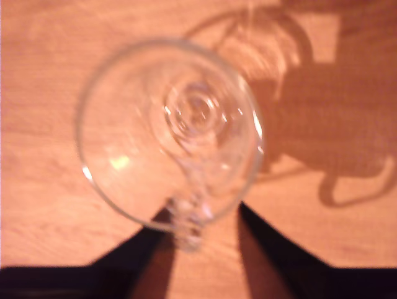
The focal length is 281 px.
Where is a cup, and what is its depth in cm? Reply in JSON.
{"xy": [143, 124], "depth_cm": 20.9}
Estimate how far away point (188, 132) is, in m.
0.203
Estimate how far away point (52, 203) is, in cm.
23.0
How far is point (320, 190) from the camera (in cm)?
20.9
